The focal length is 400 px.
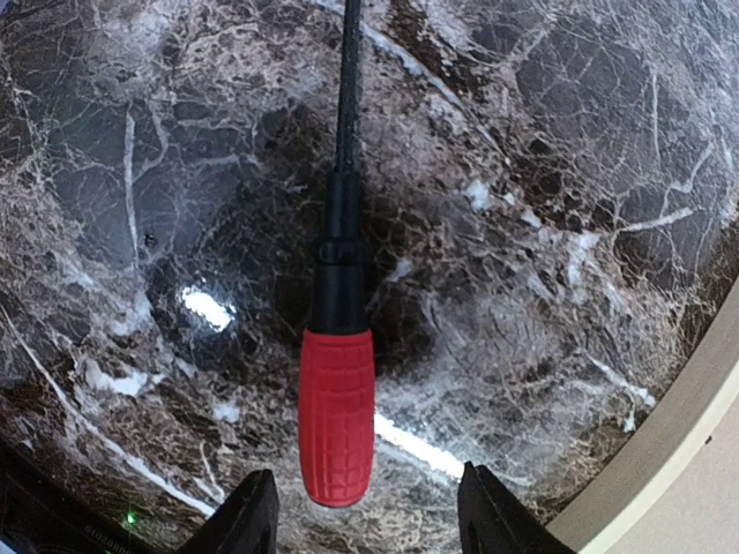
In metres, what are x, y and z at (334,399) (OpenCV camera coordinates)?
(-0.006, 0.032, 0.099)

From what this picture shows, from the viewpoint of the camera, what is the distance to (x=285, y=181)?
107 millimetres

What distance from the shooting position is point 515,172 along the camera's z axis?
0.367 ft

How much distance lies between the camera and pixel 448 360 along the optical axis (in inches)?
4.80

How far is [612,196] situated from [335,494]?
13.2cm

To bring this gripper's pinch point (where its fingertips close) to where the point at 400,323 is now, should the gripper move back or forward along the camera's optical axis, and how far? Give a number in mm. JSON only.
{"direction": "forward", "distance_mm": 26}

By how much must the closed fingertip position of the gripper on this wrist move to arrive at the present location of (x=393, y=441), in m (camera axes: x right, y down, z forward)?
(0.009, 0.001, 0.034)

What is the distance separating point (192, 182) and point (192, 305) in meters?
0.036

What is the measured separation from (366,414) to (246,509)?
4.3 centimetres

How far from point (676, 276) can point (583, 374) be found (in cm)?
5.8

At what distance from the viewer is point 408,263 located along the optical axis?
4.51 inches

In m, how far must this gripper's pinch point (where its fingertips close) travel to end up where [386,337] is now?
0.045

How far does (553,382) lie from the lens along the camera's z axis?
0.420 ft

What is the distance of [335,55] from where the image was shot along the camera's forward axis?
3.97 inches

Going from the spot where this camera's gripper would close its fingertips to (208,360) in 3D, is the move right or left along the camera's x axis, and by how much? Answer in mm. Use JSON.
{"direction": "left", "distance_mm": 49}

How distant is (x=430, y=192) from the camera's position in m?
0.111

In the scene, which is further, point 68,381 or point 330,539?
point 330,539

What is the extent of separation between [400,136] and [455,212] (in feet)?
0.090

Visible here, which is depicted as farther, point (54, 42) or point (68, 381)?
point (68, 381)

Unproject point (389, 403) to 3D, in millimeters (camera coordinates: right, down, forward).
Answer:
(10, 40, 123)

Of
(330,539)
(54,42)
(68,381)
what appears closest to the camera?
(54,42)

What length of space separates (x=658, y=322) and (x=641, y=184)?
0.057 metres

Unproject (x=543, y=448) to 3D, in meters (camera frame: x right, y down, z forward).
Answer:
(0.072, 0.067, 0.134)

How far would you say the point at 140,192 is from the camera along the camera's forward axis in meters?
0.103

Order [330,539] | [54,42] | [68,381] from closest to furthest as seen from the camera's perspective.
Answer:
1. [54,42]
2. [68,381]
3. [330,539]

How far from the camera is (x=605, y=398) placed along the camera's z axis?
133 mm
